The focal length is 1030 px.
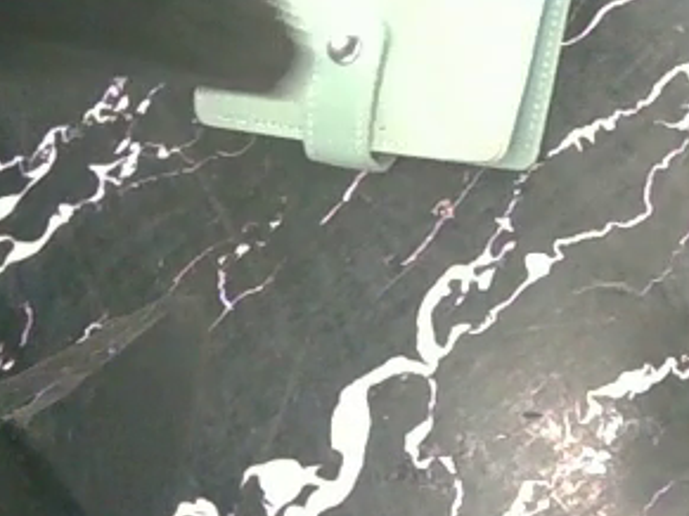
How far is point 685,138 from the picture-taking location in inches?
10.25

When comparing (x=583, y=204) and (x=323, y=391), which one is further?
(x=323, y=391)

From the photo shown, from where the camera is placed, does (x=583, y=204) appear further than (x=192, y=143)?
No

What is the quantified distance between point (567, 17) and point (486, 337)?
0.09m

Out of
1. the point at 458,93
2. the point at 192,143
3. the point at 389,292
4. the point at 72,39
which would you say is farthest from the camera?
the point at 192,143

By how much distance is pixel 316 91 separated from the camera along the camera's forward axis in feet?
0.94

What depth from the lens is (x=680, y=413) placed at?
0.25 meters

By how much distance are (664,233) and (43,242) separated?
0.20 m

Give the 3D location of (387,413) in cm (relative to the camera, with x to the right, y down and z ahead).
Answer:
(1.3, 4.3, 29.2)

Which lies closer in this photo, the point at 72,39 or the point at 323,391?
the point at 72,39

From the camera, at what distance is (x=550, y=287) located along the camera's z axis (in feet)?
0.90

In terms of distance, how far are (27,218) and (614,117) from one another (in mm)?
200

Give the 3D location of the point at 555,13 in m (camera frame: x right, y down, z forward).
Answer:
(0.057, -0.067, 0.272)

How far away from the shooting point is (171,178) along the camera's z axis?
335 millimetres

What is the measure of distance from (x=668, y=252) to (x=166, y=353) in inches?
6.32

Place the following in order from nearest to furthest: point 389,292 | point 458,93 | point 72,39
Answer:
1. point 72,39
2. point 458,93
3. point 389,292

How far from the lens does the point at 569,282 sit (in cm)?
27.1

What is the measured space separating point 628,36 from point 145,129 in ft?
0.52

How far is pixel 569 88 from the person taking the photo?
0.28 metres

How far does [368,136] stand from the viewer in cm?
28.1

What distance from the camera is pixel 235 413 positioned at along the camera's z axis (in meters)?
0.31

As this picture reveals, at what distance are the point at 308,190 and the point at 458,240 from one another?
0.05 m

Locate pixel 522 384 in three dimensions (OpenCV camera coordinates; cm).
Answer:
(4.8, 3.4, 27.4)
